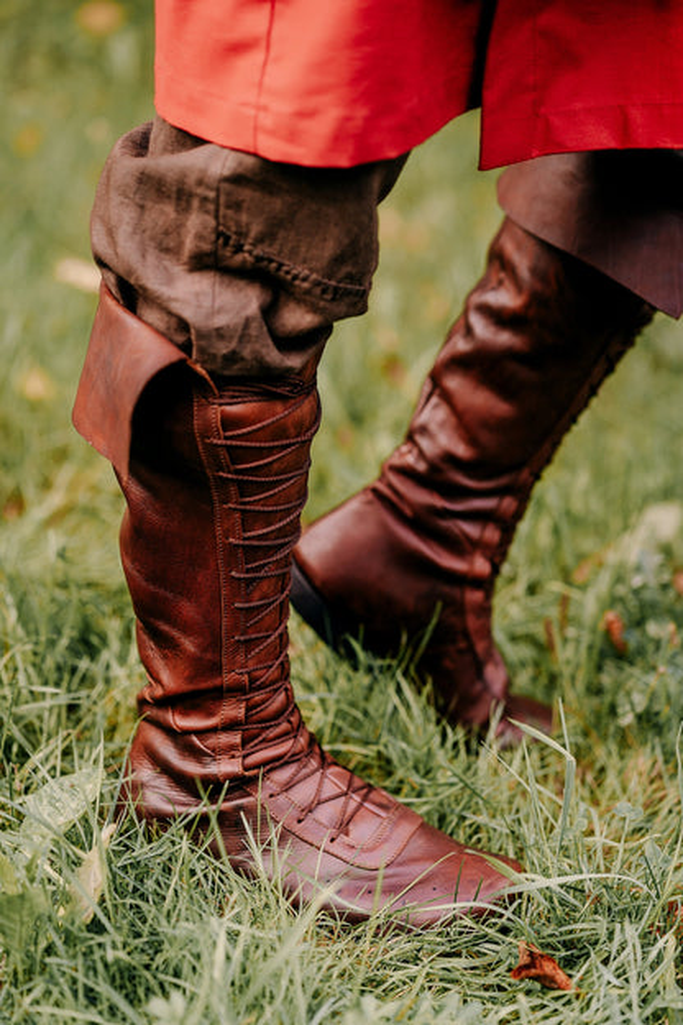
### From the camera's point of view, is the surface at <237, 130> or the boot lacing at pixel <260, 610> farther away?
the boot lacing at pixel <260, 610>

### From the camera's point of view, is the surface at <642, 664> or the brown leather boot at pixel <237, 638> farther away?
the surface at <642, 664>

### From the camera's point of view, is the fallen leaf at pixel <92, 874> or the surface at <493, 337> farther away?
the surface at <493, 337>

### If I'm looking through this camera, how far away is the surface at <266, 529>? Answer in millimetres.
1001 millimetres

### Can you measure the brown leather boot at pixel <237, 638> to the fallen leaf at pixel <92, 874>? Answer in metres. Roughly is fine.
0.18 metres

